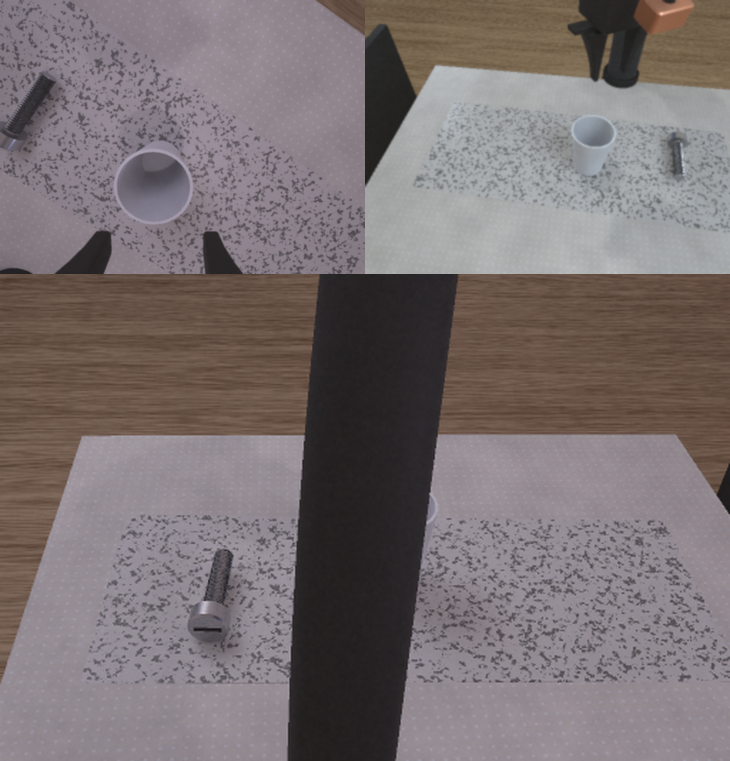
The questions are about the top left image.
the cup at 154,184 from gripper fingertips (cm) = 23.8
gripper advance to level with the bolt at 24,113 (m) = 0.226
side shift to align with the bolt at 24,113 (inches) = left: 7.0
